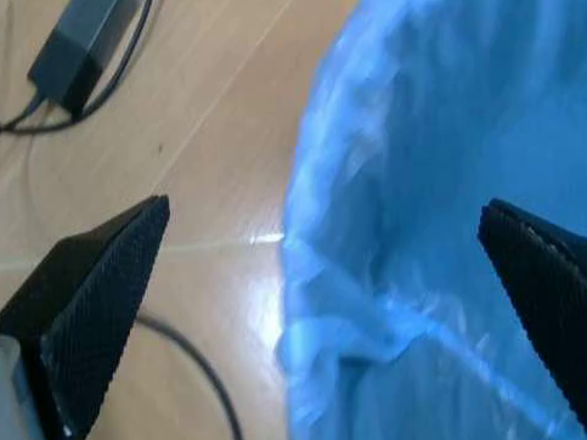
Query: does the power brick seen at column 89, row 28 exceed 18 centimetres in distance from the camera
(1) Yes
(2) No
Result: 1
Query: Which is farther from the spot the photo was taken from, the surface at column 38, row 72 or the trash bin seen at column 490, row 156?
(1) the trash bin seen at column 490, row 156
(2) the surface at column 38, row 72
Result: 2
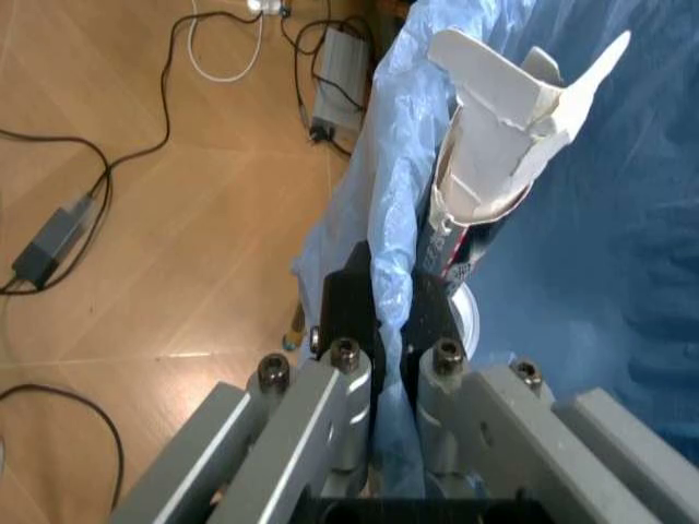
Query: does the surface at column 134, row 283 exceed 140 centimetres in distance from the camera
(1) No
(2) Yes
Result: 1
